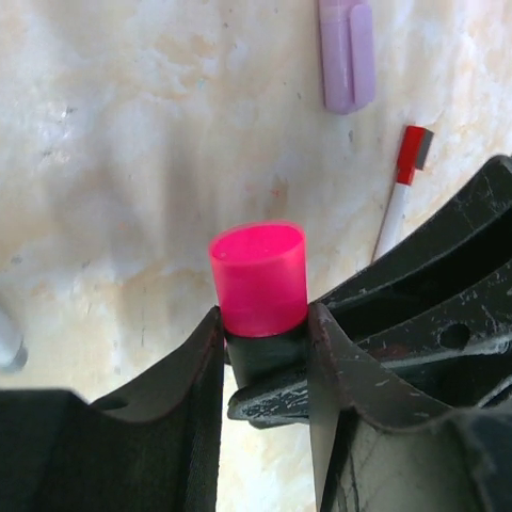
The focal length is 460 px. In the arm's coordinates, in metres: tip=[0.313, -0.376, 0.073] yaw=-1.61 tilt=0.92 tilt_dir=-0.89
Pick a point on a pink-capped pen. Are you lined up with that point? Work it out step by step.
Pink-capped pen: at (259, 277)
Going straight down, the gripper lands at: (175, 273)
Gap right in the image ~ -0.015 m (as if seen from straight overhead; perspective puts the point's pixel right of the landing spot)
Gap up in the image ~ 0.020 m
Image right, in the arm's axes = (cos(yaw), sin(yaw)) = (cos(-1.61), sin(-1.61)) = (-0.039, -0.999)
Image up, in the arm's axes = (-sin(yaw), cos(yaw)) = (0.999, -0.039)
Move = gap right * image right + gap up * image up = -0.015 * (-0.039, -0.999) + 0.020 * (0.999, -0.039) = (0.021, 0.014) m
Target = tip + move = (0.313, -0.376) + (0.021, 0.014) = (0.334, -0.362) m
Length of the move = sqrt(0.021**2 + 0.014**2) = 0.025 m
Lined up (within 0.02 m)? 0.025 >= 0.02, so no
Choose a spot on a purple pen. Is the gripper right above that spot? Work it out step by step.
Purple pen: at (346, 54)
Going straight down, the gripper lands at: (175, 273)
Gap right in the image ~ 0.078 m
Gap up in the image ~ 0.086 m
Image right, in the arm's axes = (cos(yaw), sin(yaw)) = (cos(-1.61), sin(-1.61)) = (-0.039, -0.999)
Image up, in the arm's axes = (-sin(yaw), cos(yaw)) = (0.999, -0.039)
Move = gap right * image right + gap up * image up = 0.078 * (-0.039, -0.999) + 0.086 * (0.999, -0.039) = (0.083, -0.081) m
Target = tip + move = (0.313, -0.376) + (0.083, -0.081) = (0.396, -0.457) m
Length of the move = sqrt(0.083**2 + (-0.081)**2) = 0.116 m
Lined up (within 0.02 m)? 0.116 >= 0.02, so no
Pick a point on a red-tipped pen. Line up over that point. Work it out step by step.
Red-tipped pen: at (398, 194)
Going straight down, the gripper lands at: (175, 273)
Gap right in the image ~ 0.152 m
Gap up in the image ~ 0.014 m
Image right, in the arm's axes = (cos(yaw), sin(yaw)) = (cos(-1.61), sin(-1.61)) = (-0.039, -0.999)
Image up, in the arm's axes = (-sin(yaw), cos(yaw)) = (0.999, -0.039)
Move = gap right * image right + gap up * image up = 0.152 * (-0.039, -0.999) + 0.014 * (0.999, -0.039) = (0.008, -0.152) m
Target = tip + move = (0.313, -0.376) + (0.008, -0.152) = (0.321, -0.528) m
Length of the move = sqrt(0.008**2 + (-0.152)**2) = 0.152 m
Lined up to begin with (within 0.02 m)? 0.152 >= 0.02, so no
